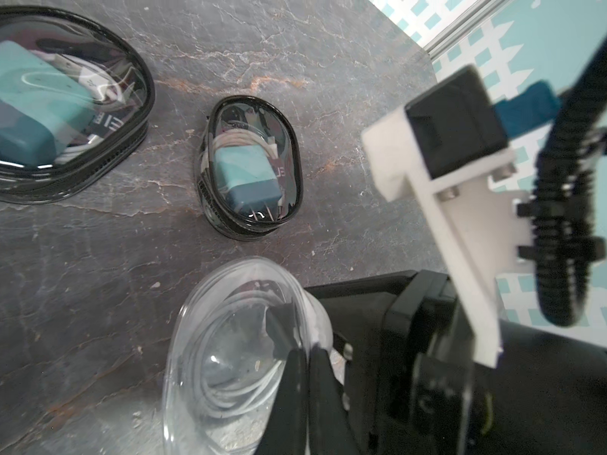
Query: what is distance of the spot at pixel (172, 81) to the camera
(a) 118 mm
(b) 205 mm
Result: (b) 205 mm
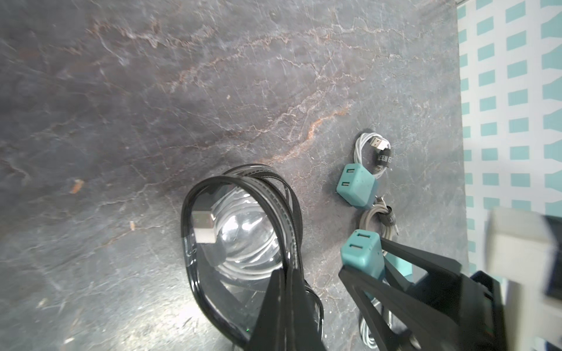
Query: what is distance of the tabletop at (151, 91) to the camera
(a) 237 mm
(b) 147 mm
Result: (b) 147 mm
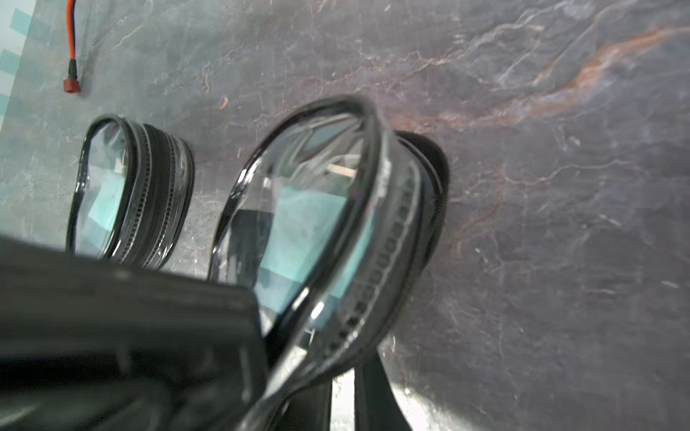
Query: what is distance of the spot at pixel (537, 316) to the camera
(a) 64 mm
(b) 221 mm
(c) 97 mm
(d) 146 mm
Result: (c) 97 mm
